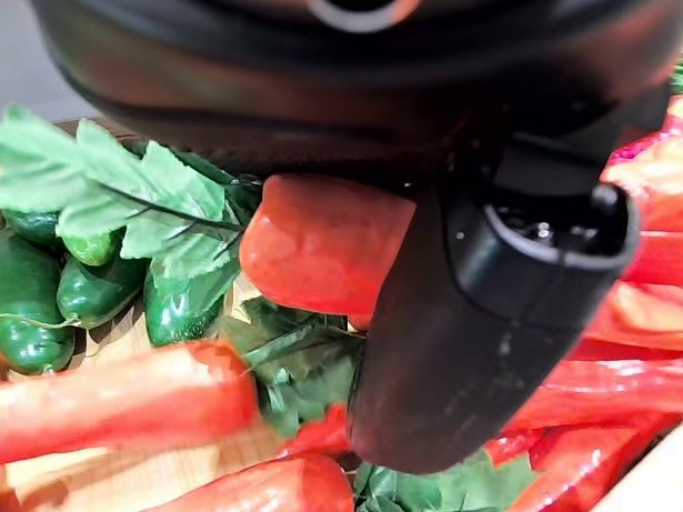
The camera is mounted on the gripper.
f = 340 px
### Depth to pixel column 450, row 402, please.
2.6 in

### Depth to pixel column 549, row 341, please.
2.1 in

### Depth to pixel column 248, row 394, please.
5.5 in

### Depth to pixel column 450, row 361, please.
2.4 in

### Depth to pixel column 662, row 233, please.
4.1 in

